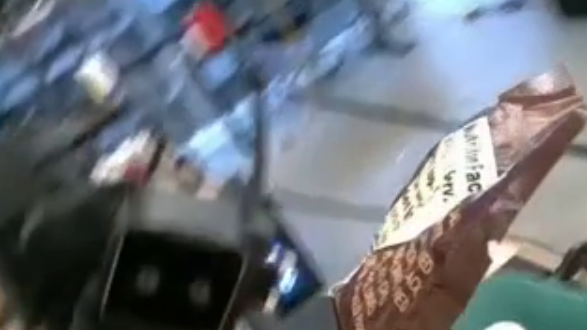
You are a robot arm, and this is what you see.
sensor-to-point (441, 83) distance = 3.68 m.
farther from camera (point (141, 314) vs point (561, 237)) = Point (561, 237).
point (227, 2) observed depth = 4.10 m.
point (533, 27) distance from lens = 3.69 m.
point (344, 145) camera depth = 3.68 m.
